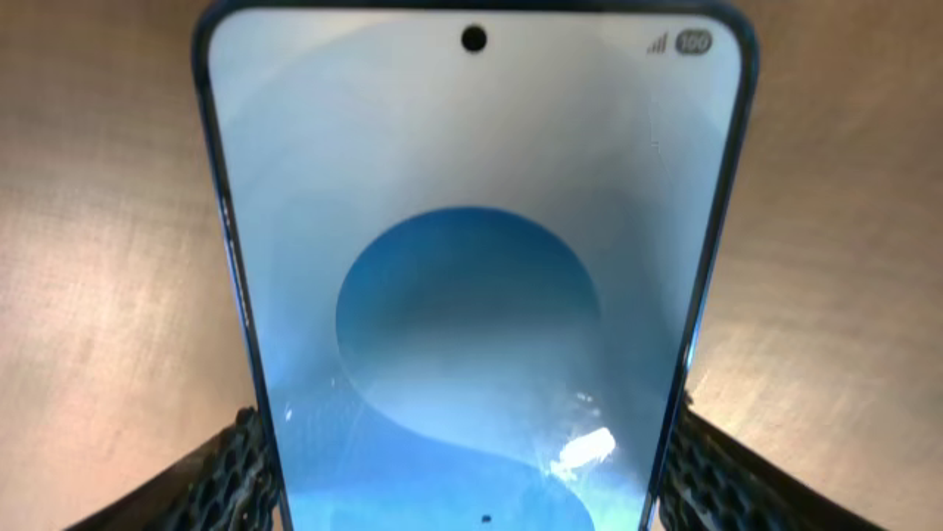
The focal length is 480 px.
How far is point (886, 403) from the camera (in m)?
0.10
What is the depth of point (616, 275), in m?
0.08
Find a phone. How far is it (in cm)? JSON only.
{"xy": [473, 149], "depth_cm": 6.9}
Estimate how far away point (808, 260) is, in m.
0.08
